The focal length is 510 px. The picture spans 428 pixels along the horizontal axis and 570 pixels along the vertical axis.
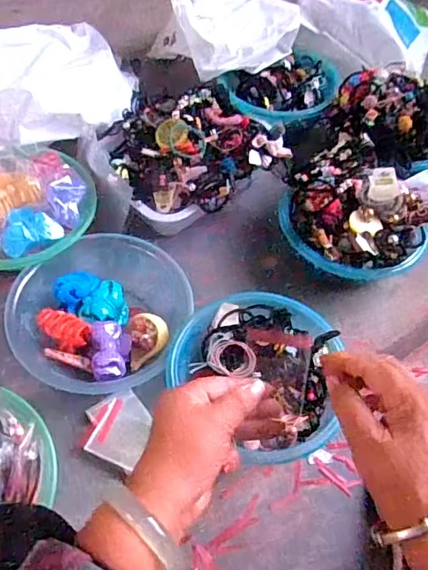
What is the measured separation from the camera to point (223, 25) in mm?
961

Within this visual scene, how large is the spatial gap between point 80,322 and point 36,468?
205mm

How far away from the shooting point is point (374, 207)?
748 millimetres

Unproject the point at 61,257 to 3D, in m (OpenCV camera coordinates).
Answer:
(-0.219, -0.039, 0.729)

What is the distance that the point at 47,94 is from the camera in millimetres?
839

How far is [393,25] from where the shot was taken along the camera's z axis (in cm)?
101.2

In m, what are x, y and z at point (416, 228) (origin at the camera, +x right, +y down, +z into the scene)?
(0.295, -0.082, 0.749)

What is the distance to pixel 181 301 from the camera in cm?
71.1

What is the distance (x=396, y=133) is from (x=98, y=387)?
0.61 m

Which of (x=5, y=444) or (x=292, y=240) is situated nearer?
(x=5, y=444)

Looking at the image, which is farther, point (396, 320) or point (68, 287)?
point (396, 320)

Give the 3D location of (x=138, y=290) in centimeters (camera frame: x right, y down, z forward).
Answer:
(-11.4, 0.9, 76.6)

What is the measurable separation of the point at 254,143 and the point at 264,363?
364 mm

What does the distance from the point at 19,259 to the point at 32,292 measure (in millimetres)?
49

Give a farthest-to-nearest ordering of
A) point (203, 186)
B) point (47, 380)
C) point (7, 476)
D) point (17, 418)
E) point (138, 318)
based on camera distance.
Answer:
point (203, 186) → point (138, 318) → point (47, 380) → point (17, 418) → point (7, 476)

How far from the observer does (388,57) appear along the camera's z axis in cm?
99.1

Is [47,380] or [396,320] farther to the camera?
[396,320]

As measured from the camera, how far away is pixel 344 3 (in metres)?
1.00

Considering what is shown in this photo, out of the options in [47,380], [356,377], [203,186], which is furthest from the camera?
[203,186]

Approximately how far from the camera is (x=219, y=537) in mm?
745

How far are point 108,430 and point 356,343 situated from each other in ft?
1.22

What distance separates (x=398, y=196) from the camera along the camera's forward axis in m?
0.74

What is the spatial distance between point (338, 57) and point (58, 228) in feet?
2.13
